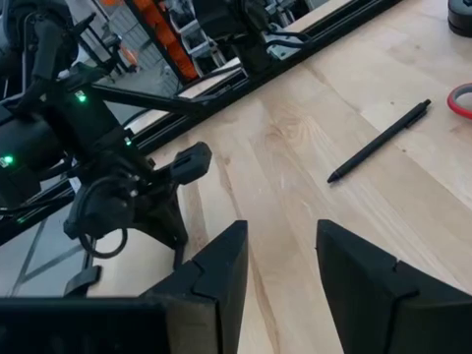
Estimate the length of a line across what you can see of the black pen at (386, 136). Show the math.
Physical span ~ 14.3 cm
Opposite edges: (330, 182), (430, 102)
Span in pixels = sqrt((430 - 330)**2 + (182 - 102)**2) = 128 px
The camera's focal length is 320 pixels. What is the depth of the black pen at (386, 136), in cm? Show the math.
Distance = focal length * physical span / span in pixels = 320 * 14.3 / 128 = 35.8 cm
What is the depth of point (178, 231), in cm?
37.1
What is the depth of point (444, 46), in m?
0.41
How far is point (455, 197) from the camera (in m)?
0.27
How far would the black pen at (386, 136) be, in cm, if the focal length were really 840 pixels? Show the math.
Distance = focal length * physical span / span in pixels = 840 * 14.3 / 128 = 93.8 cm
